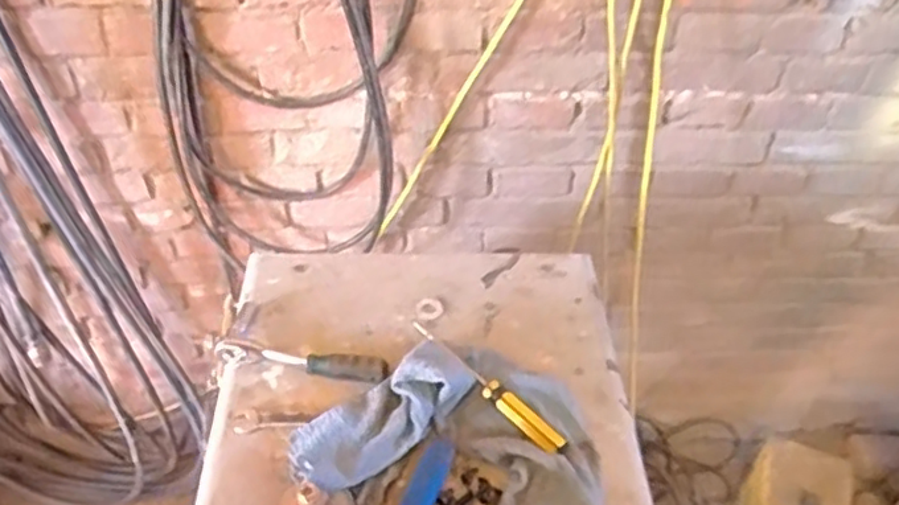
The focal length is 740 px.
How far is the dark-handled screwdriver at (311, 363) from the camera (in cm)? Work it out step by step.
Edges: (217, 345), (388, 367)
Actual span across the line of sight ≈ 15.1 cm
Span in the image = √((388 - 217)² + (367 - 345)²) = 172 px
Depth = focal length × actual span / span in the image = 740 × 15.1 / 172 = 65.0 cm
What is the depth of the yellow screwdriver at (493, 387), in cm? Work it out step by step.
Edges: (416, 321), (561, 451)
Actual span across the line of sight ≈ 16.4 cm
Span in the image = √((561 - 416)² + (451 - 321)²) = 195 px
Depth = focal length × actual span / span in the image = 740 × 16.4 / 195 = 62.2 cm
